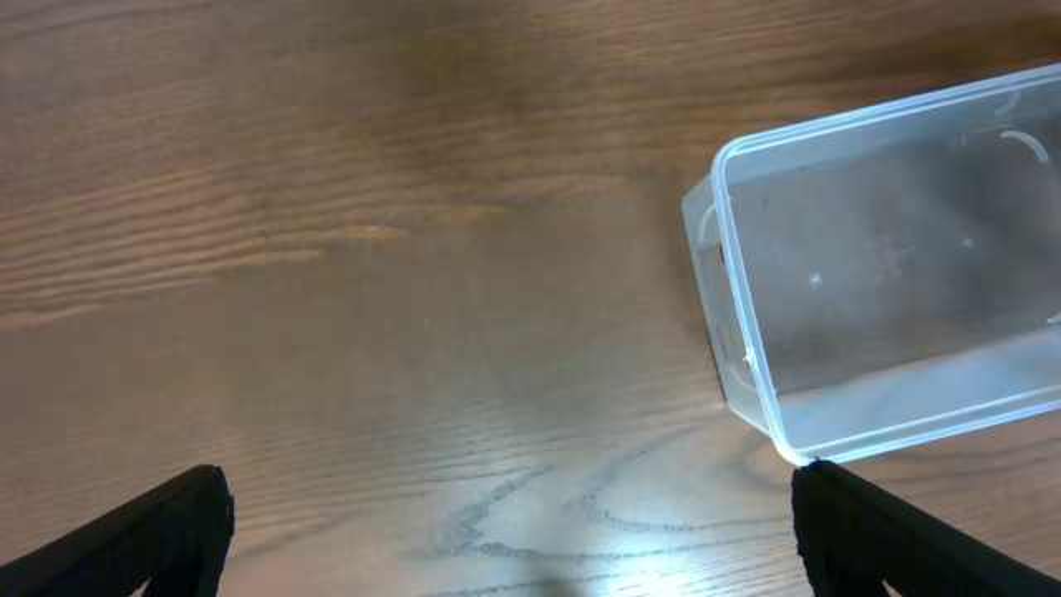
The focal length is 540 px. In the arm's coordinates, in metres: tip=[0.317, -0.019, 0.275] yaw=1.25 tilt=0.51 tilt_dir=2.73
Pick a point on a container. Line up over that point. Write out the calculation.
Container: at (874, 213)
Where the gripper would land: (511, 369)
Gap right in the picture ≈ 0.268 m
Gap up in the picture ≈ 0.115 m
Picture right, in the arm's axes = (cos(yaw), sin(yaw)) = (cos(1.25), sin(1.25)) = (0.315, 0.949)
Picture up, in the arm's axes = (-sin(yaw), cos(yaw)) = (-0.949, 0.315)
Move = gap right × picture right + gap up × picture up = 0.268 × (0.315, 0.949) + 0.115 × (-0.949, 0.315) = (-0.025, 0.291) m
Goal = tip + move = (0.317, -0.019) + (-0.025, 0.291) = (0.292, 0.272) m
Length of the move = √((-0.025)² + 0.291²) = 0.292 m
Lined up to begin with (within 0.02 m)? 0.292 ≥ 0.02, so no
